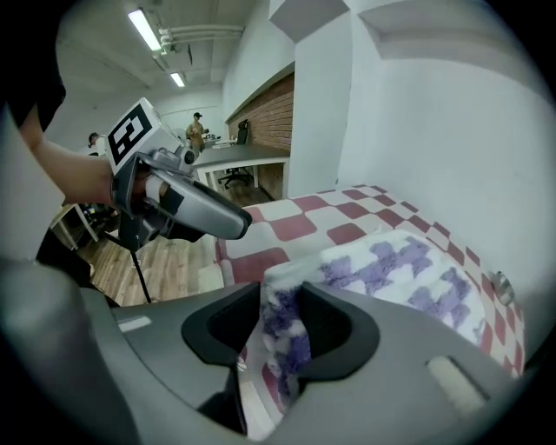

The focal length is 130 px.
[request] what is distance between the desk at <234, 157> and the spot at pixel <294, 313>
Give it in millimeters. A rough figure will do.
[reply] 1129
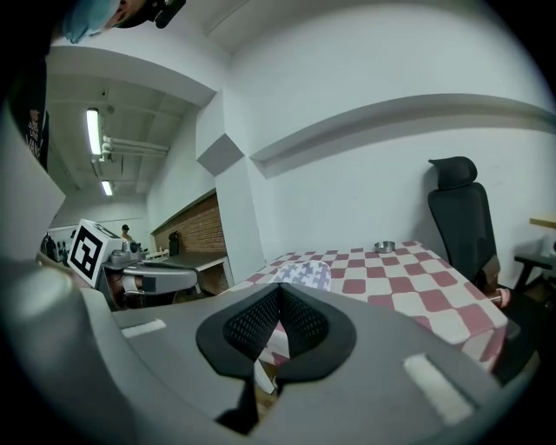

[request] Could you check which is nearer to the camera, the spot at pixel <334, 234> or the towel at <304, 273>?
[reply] towel at <304, 273>
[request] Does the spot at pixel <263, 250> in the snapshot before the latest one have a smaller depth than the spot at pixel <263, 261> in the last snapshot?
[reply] Yep
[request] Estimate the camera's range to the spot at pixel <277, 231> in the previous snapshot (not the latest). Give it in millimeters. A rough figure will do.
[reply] 240
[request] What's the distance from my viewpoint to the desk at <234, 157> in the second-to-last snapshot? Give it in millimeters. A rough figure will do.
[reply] 987
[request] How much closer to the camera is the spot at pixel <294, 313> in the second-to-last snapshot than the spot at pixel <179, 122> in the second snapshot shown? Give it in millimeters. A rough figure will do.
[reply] 1608
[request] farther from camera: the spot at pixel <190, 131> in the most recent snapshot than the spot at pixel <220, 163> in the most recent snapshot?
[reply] Yep
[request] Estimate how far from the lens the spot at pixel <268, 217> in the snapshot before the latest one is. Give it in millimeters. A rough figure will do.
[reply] 275
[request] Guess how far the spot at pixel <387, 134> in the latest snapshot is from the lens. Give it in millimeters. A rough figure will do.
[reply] 533
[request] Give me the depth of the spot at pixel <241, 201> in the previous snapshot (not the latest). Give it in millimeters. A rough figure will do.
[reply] 2001
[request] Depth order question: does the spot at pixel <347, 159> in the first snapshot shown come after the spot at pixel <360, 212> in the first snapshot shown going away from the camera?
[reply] Yep
